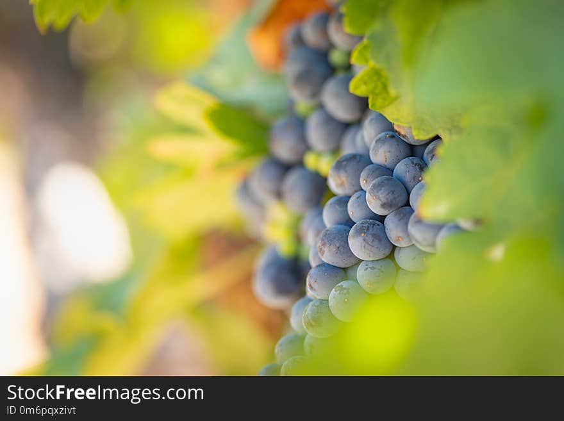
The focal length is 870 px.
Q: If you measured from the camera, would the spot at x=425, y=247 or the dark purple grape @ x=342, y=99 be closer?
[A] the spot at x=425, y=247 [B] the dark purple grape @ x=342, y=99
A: [A] the spot at x=425, y=247
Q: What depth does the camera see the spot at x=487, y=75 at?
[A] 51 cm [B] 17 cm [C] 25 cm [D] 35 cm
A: [B] 17 cm
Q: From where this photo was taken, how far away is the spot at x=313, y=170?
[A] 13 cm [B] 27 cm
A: [B] 27 cm
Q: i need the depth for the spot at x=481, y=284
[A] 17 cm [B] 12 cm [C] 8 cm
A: [A] 17 cm
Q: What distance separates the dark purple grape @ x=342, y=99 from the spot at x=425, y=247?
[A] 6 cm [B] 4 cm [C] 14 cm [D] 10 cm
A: [A] 6 cm
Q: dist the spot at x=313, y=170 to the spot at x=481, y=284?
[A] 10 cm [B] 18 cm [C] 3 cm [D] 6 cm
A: [A] 10 cm
